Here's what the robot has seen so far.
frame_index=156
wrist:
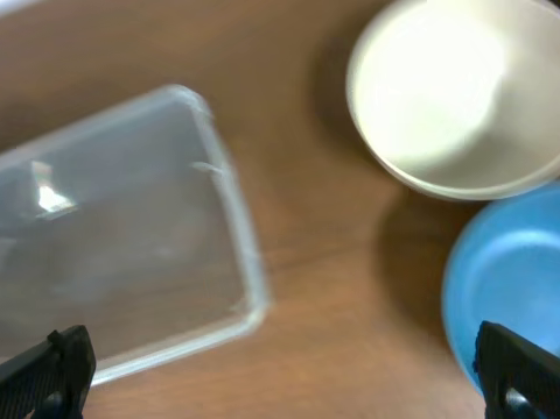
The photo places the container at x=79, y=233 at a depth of 38.2cm.
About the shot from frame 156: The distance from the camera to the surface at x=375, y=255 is 32.8cm.
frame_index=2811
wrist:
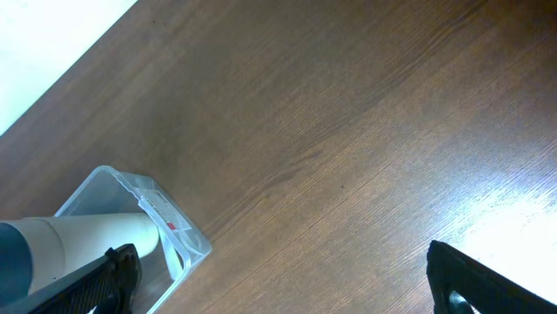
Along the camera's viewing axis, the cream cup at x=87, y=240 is 30.8cm out.
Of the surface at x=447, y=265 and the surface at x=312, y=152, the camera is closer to the surface at x=447, y=265.
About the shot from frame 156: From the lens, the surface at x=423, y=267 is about 31.9cm away.
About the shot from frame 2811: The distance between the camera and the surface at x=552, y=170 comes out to 35.4cm.
